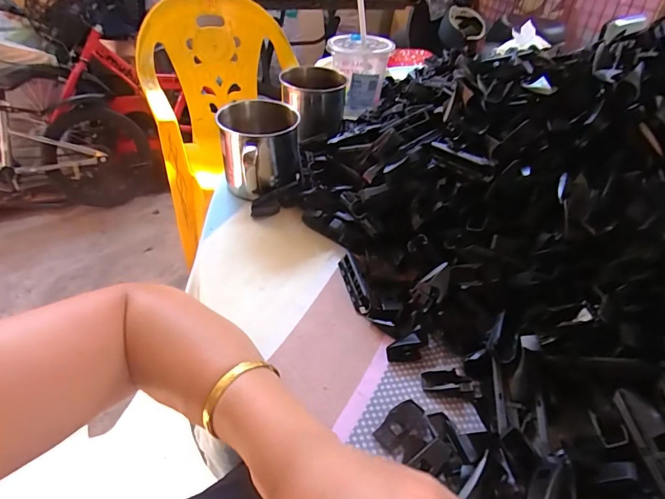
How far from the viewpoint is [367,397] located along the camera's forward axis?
1.056ft

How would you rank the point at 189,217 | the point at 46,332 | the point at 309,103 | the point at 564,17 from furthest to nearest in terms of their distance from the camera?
the point at 564,17, the point at 189,217, the point at 309,103, the point at 46,332

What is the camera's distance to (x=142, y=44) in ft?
4.10

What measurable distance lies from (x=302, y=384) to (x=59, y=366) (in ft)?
0.55

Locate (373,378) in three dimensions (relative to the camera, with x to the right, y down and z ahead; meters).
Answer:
(0.033, 0.104, 0.334)

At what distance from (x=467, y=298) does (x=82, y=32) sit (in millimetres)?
1758

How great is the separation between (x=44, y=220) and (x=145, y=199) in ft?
1.17

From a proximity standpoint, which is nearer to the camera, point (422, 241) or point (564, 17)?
point (422, 241)

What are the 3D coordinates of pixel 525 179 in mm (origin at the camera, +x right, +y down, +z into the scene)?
(170, -61, 366)

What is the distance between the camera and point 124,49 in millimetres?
1765

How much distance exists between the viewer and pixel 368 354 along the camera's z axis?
0.35 metres

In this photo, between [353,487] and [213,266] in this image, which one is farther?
[213,266]

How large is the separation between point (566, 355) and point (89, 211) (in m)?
1.72

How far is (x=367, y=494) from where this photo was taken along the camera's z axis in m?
0.21

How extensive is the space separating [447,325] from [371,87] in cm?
38.7

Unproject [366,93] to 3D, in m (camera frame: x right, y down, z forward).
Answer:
(0.049, -0.228, 0.608)

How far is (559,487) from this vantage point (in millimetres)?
255

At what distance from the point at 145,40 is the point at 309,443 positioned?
1.37 meters

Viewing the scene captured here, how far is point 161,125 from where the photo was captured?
3.597 feet

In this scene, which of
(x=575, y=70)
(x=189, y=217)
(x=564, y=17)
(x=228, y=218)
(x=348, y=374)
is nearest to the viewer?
(x=348, y=374)

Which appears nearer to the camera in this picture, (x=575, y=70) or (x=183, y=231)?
(x=575, y=70)

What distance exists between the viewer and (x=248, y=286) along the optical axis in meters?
0.40

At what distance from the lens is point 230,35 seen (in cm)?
136.5
